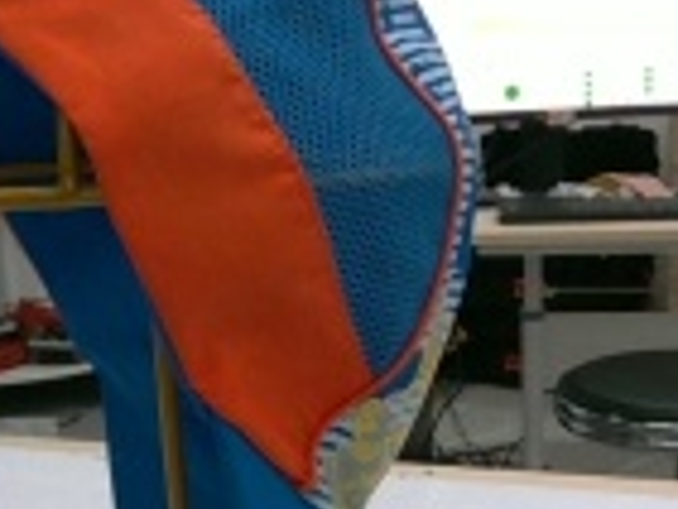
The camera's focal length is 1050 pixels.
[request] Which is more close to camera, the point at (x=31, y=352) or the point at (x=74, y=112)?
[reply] The point at (x=74, y=112) sits closer.
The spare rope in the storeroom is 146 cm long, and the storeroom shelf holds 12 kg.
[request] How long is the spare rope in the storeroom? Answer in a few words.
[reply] 146 cm
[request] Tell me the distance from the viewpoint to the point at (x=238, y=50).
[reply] It's about 8 inches away.
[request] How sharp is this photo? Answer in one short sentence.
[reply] The photo is rather blurry and low in detail.
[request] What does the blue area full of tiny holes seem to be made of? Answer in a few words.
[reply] Mesh fabric
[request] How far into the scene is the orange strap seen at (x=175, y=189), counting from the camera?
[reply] Roughly 7 inches from the viewpoint.
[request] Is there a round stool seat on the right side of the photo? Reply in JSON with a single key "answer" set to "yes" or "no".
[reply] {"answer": "yes"}
